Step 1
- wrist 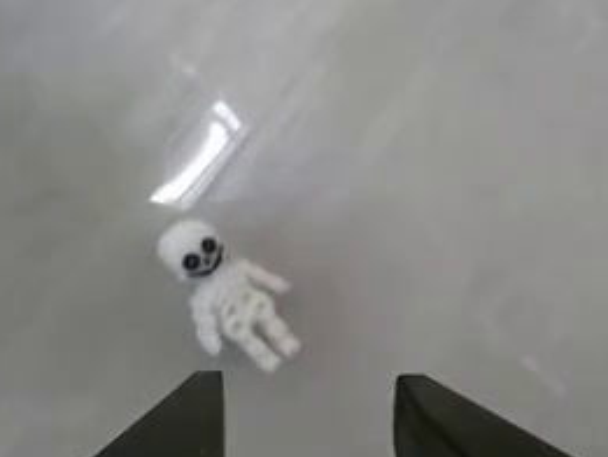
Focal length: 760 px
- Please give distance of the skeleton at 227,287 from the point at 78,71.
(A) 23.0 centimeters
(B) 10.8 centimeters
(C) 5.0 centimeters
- C
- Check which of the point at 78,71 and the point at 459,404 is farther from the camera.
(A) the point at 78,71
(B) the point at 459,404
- A
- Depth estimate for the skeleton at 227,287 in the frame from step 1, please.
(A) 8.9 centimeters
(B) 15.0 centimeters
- B
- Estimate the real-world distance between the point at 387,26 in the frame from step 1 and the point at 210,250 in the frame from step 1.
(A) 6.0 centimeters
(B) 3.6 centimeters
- A
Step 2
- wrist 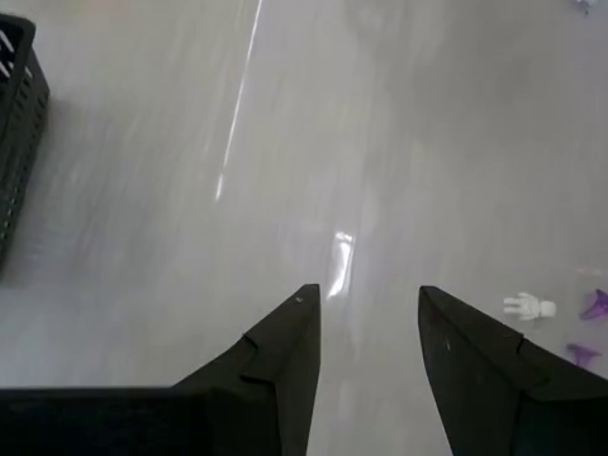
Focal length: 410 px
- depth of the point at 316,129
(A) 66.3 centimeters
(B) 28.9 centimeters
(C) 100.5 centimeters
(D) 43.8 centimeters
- B
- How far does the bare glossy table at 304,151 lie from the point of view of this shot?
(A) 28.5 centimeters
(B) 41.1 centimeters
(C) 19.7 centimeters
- A
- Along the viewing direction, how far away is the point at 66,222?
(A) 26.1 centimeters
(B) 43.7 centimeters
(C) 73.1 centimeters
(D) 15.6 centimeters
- A
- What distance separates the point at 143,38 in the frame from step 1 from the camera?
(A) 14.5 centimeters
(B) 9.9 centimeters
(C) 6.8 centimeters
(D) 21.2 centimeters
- A
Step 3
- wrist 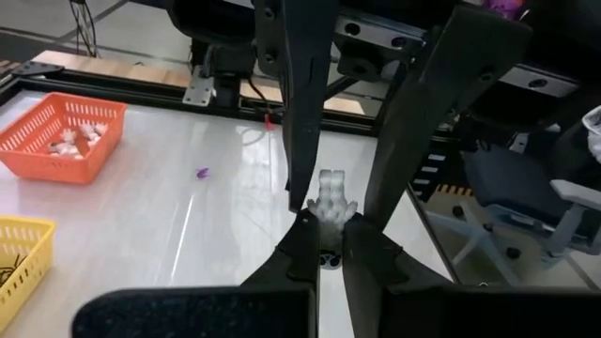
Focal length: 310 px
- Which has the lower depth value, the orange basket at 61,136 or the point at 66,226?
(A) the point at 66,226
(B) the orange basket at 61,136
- A
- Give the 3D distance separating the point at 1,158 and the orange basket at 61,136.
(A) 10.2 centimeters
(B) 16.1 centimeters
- A
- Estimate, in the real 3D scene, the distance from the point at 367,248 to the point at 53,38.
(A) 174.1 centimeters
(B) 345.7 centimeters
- B
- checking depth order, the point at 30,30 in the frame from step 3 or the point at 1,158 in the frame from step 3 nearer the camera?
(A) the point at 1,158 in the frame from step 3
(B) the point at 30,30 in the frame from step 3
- A
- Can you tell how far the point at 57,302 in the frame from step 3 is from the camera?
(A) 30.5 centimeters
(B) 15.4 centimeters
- A
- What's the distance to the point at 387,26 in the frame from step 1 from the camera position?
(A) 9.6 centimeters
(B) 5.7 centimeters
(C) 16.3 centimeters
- C
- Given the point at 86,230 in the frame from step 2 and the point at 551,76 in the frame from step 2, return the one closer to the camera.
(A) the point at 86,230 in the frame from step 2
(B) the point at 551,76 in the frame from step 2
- A
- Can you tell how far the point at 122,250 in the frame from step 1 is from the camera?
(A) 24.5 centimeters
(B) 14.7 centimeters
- B
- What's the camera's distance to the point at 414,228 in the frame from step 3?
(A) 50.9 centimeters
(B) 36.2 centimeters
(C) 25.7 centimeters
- A
